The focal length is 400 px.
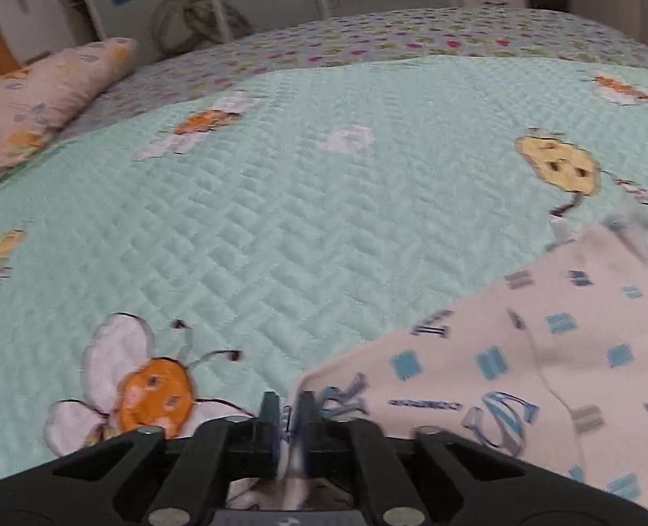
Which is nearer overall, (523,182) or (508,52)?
(523,182)

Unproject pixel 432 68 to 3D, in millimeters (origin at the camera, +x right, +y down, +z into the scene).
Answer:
(157, -279, 510)

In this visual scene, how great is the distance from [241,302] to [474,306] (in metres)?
0.125

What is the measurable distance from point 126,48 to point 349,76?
40.75 inches

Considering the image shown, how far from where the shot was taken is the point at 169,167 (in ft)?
1.301

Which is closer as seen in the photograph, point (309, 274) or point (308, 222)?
point (309, 274)

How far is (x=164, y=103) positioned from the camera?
68.0 cm

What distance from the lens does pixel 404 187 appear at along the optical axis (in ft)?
0.925

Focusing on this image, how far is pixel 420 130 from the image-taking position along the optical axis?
1.157 ft

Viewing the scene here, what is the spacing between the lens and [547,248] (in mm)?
205

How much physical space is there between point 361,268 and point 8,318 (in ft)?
0.962

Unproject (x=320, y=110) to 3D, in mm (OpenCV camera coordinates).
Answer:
(-2, -171, 428)

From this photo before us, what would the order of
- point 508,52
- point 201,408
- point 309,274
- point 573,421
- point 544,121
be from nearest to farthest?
point 573,421
point 201,408
point 309,274
point 544,121
point 508,52

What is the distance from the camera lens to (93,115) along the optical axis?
83.0 cm

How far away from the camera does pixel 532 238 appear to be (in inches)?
8.51

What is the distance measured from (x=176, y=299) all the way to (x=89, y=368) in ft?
0.229

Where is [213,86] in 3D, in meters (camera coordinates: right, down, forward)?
(-0.196, -0.334, 0.677)

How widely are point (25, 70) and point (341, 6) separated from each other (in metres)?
1.581

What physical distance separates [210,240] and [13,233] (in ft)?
1.080

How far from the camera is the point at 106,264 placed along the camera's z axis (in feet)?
0.924

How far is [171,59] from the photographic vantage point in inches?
46.51

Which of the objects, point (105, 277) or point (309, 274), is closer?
point (309, 274)

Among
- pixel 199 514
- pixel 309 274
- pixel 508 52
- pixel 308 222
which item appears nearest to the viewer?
pixel 199 514
